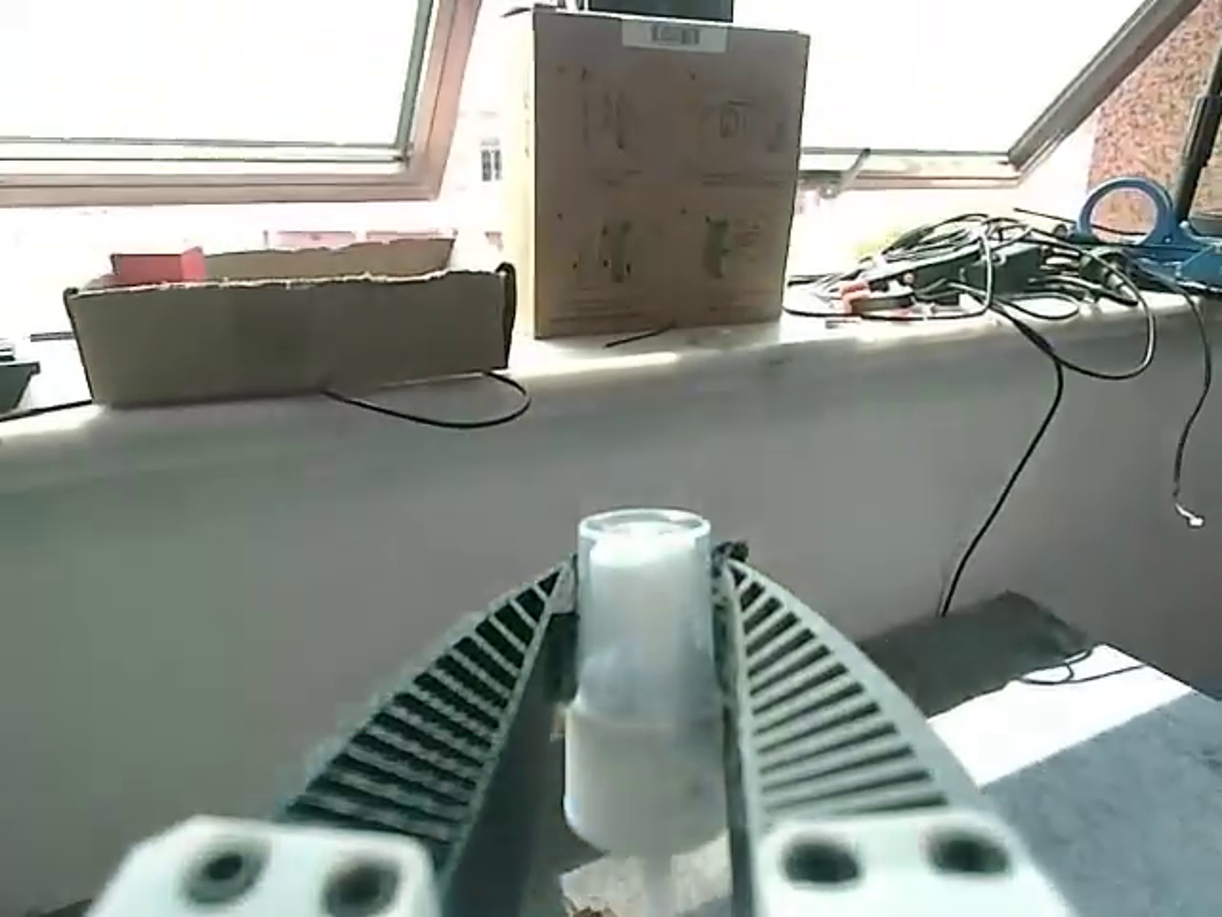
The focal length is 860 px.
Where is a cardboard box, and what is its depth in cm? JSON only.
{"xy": [655, 128], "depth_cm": 50.4}
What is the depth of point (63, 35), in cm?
64.8
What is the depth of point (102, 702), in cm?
42.6
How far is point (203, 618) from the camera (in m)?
0.438
